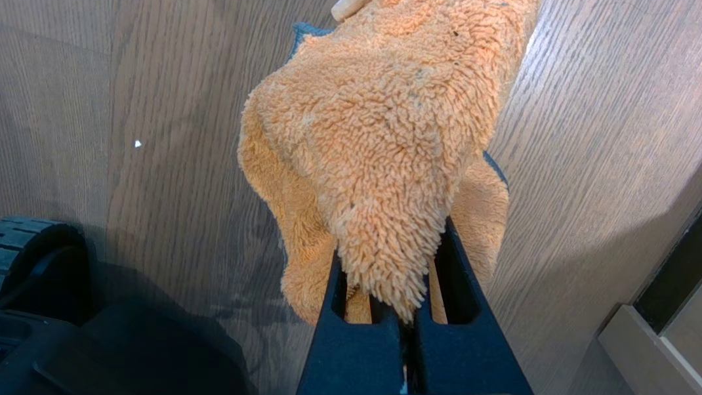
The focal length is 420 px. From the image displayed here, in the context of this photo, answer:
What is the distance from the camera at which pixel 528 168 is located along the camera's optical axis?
412 millimetres

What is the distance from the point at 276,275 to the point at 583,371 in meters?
0.401

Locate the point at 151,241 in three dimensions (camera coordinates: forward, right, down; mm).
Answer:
(494, -233, 52)

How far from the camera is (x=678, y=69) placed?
36.5 cm

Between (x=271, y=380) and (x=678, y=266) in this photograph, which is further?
(x=271, y=380)

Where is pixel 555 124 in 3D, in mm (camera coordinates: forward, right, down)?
(392, 191, -68)

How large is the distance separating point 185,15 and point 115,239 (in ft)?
0.902

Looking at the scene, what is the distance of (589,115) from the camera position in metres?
0.387

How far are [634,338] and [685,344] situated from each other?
48mm

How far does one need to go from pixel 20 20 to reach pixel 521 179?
0.504 m

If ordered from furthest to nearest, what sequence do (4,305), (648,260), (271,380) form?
1. (271,380)
2. (648,260)
3. (4,305)

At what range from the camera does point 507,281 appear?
46.9 centimetres

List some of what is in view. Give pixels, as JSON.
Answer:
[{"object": "cloth", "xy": [388, 134]}]

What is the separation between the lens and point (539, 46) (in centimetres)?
36.6

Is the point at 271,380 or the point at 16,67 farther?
the point at 271,380

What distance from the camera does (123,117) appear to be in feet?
1.419

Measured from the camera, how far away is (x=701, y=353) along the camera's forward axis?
0.381 meters

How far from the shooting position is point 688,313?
0.403 m
